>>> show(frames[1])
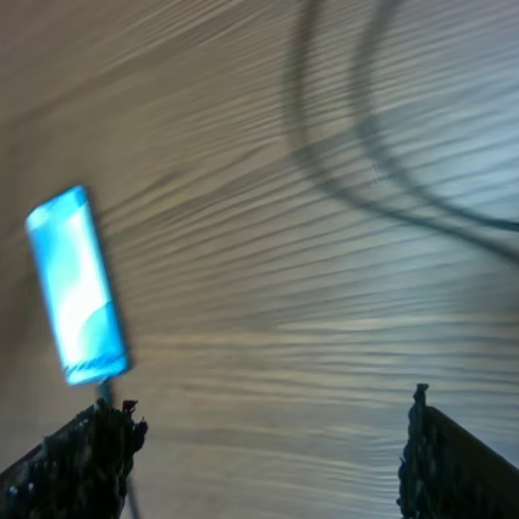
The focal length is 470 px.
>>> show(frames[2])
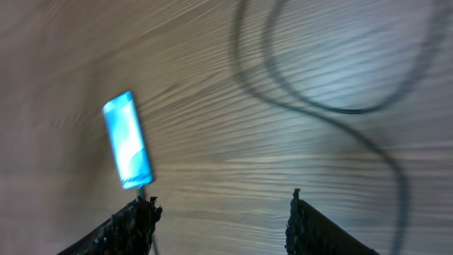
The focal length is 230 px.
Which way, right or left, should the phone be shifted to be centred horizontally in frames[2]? right
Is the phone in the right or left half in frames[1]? left
